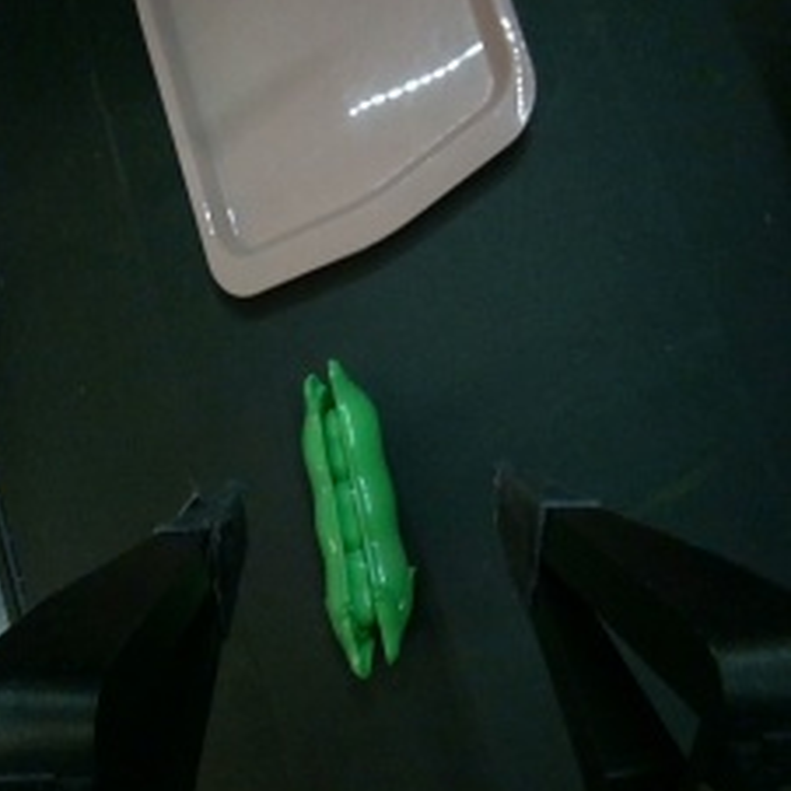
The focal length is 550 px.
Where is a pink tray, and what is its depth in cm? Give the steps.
Location: (309, 127)
Endpoints: (179, 147), (524, 52)
Apparent size = √((524 - 179)² + (147 - 52)²) = 358 px
Physical size ≈ 15.6 cm
Depth = focal length · physical size / apparent size = 550 · 15.6 / 358 = 24.0 cm
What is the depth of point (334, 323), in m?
0.25
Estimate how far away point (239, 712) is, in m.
0.25
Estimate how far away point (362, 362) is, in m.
0.24
